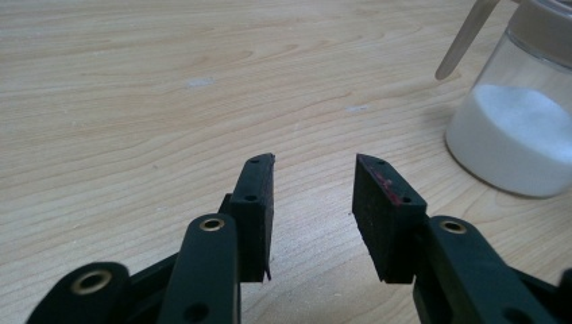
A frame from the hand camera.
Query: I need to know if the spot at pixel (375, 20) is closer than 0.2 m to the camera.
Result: no
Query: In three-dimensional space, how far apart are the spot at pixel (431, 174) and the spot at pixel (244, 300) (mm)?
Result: approx. 134 mm
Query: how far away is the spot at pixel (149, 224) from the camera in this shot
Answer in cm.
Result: approx. 14.1 cm
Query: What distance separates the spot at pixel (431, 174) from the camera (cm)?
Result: approx. 18.3 cm
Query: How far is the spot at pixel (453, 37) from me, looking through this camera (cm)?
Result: approx. 35.6 cm
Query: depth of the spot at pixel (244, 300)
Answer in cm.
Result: approx. 12.1 cm
